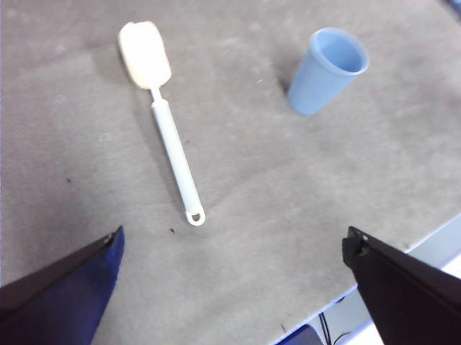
Prompt: Relative to the gripper's current aim, how far over and up or down is the cup near (315, 82), in cm?
Response: right: 10.6 / up: 3.3

Prompt: how far in front of the tool tip is the cup near (315, 82), along the approach
Measure in cm.
Response: 33.6

